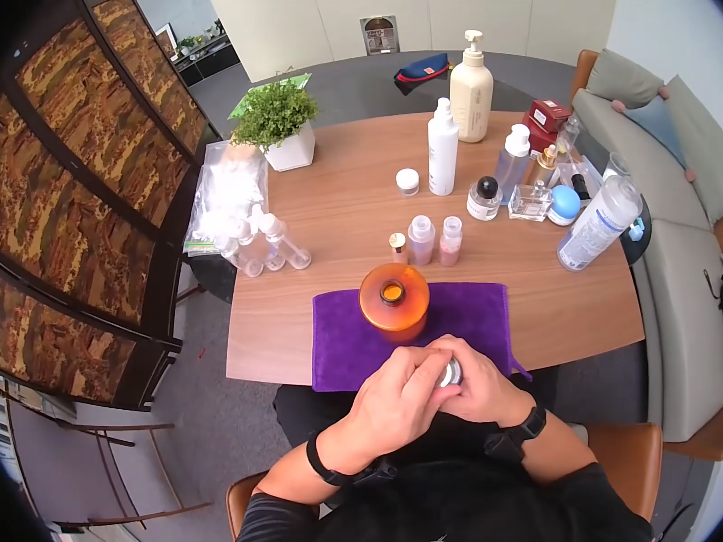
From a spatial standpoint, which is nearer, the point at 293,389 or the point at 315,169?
the point at 293,389

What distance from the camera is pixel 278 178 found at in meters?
0.572

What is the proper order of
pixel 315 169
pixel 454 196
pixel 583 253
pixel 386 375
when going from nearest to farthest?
pixel 386 375
pixel 583 253
pixel 454 196
pixel 315 169

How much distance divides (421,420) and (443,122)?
1.203 ft

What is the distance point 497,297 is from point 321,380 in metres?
0.286

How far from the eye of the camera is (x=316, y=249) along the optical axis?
0.472 metres

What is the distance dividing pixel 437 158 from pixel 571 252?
0.840ft

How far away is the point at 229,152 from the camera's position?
56.5 centimetres

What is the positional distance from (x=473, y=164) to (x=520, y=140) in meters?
0.192

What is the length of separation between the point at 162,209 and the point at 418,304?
4.538 ft

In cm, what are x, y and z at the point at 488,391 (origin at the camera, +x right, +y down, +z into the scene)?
(14.0, 13.6, 26.6)

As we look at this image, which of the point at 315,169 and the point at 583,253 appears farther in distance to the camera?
the point at 315,169

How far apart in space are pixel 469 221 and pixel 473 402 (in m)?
0.290

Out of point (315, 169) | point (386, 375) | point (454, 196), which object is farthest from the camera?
point (315, 169)

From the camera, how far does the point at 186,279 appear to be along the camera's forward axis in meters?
1.194

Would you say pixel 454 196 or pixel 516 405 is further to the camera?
pixel 454 196

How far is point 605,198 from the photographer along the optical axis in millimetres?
227

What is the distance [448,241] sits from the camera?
350 mm

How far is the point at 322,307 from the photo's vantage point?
1.392 feet

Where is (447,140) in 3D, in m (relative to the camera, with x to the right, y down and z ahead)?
(0.121, -0.189, 0.353)

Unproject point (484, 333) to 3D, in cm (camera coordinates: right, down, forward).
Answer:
(17.4, 9.0, 35.9)

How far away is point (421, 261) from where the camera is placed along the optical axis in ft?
1.342

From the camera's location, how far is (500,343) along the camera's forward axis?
34.9 cm
